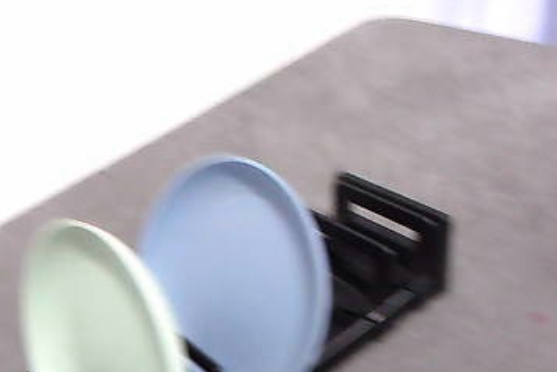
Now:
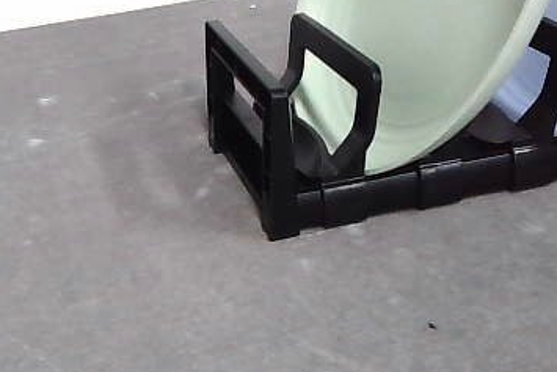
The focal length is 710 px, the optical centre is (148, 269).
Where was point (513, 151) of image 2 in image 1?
out of view
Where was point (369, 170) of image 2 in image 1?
out of view
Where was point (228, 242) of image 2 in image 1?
out of view
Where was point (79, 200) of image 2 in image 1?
out of view
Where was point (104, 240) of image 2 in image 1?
out of view
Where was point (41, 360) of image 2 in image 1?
out of view
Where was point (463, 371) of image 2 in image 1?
out of view
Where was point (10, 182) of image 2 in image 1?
out of view
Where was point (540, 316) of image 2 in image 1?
out of view
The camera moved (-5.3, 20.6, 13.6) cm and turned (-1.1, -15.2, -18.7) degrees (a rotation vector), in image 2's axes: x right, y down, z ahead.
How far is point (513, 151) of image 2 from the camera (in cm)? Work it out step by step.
In image 1: out of view, so can't triangulate
Estimated depth ≈ 36.9 cm
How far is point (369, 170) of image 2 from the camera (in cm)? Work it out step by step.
In image 1: out of view, so can't triangulate
Estimated depth ≈ 36.1 cm
